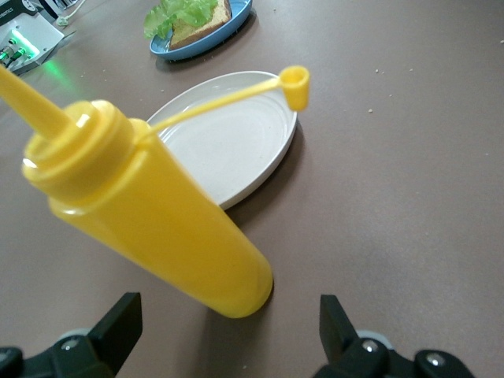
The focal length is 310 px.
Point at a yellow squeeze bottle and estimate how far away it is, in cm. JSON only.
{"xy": [107, 173], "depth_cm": 9.7}
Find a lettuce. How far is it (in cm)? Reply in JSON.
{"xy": [194, 12], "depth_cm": 50.3}
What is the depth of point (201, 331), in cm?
20.3
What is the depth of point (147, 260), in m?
0.126
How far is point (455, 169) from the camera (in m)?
0.202
